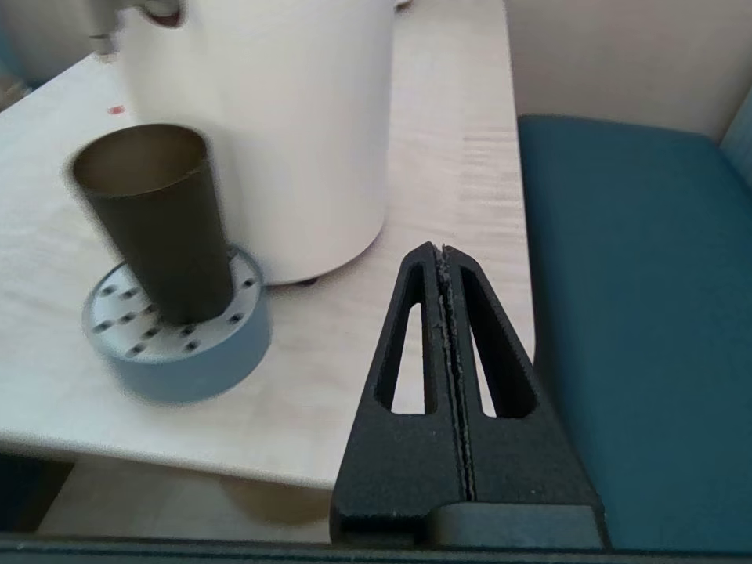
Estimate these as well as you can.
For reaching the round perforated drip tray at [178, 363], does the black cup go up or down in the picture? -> Down.
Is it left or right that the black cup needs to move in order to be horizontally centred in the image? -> Right.
